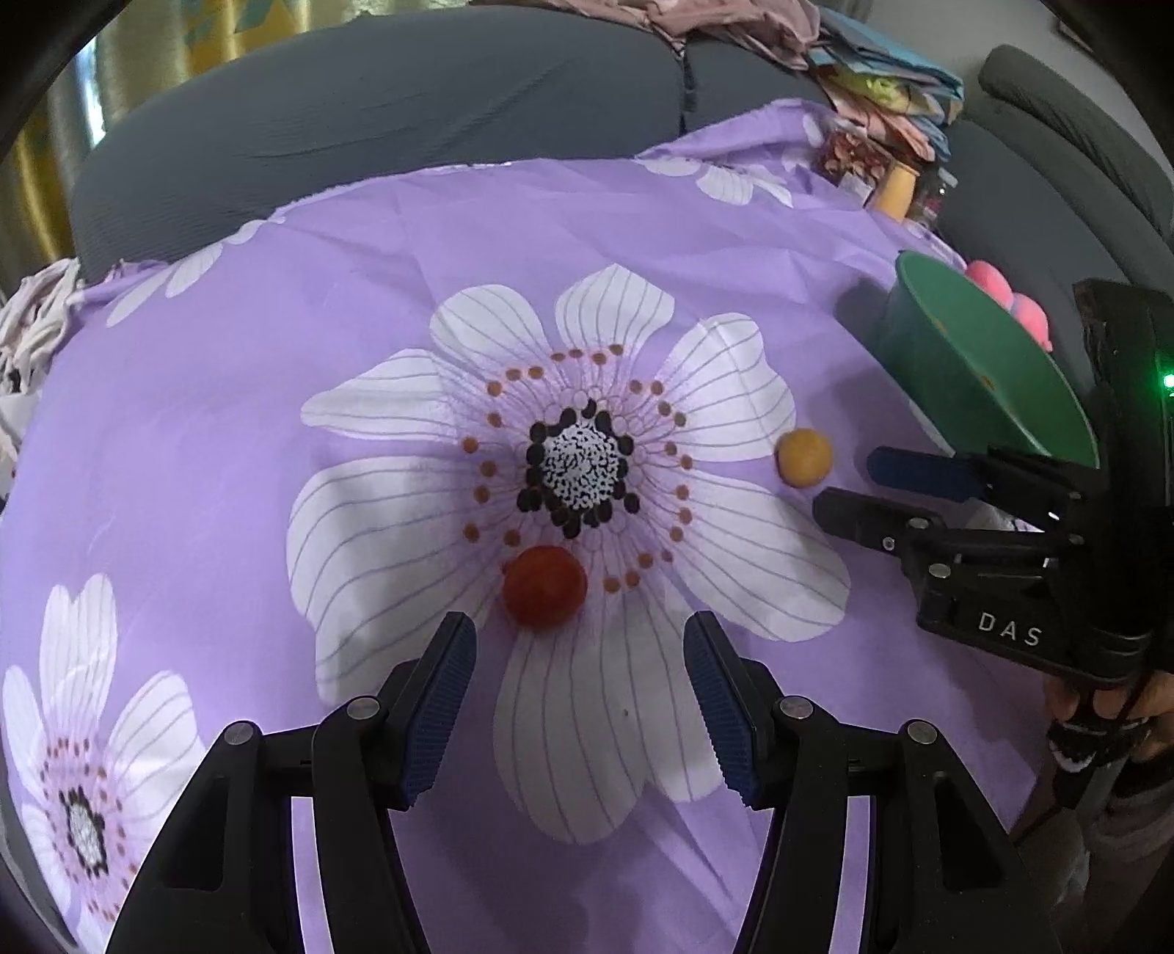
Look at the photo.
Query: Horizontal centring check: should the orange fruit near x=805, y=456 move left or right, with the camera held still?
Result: Left.
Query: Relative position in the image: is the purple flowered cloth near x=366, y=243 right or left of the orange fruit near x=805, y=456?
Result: Left.
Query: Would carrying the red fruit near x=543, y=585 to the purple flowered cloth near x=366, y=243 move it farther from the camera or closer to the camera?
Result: Farther.
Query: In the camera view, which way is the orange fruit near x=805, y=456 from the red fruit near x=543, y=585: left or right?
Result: Right.
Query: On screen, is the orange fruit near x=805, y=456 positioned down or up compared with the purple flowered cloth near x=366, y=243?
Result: Down.
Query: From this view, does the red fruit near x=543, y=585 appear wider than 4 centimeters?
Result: No.
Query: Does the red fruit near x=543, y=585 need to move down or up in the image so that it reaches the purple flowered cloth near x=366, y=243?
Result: Up.
